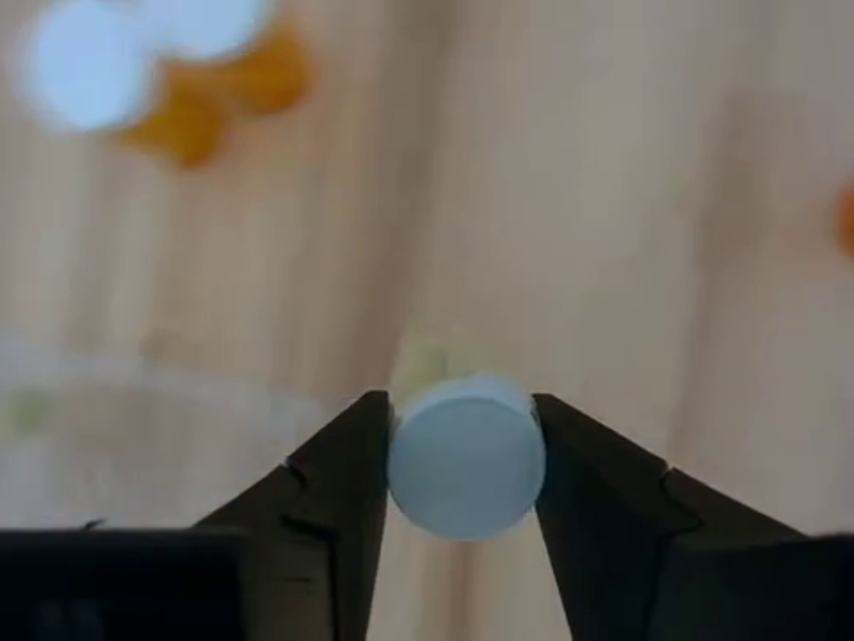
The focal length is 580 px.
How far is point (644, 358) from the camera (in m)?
0.239
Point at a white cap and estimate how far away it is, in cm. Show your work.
Pixel: (467, 451)
Opposite edges: (467, 380), (467, 540)
Size in pixels = 540 - 380 = 160 px
Real size: about 2.8 cm
Depth = focal length * real size / size in pixels = 580 * 2.8 / 160 = 10.2 cm
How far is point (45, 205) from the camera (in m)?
0.257
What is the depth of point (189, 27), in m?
0.185
